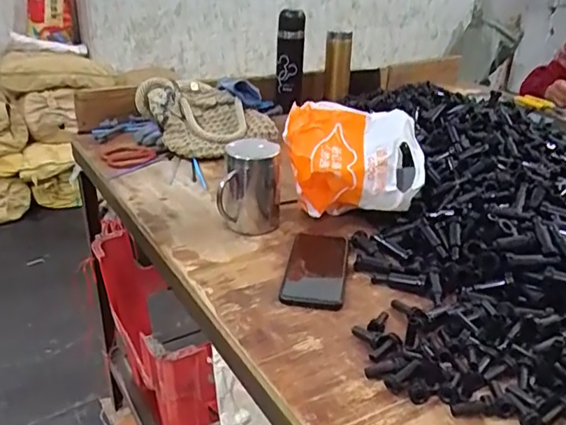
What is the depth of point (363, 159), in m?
0.745
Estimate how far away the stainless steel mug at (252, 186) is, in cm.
77.0
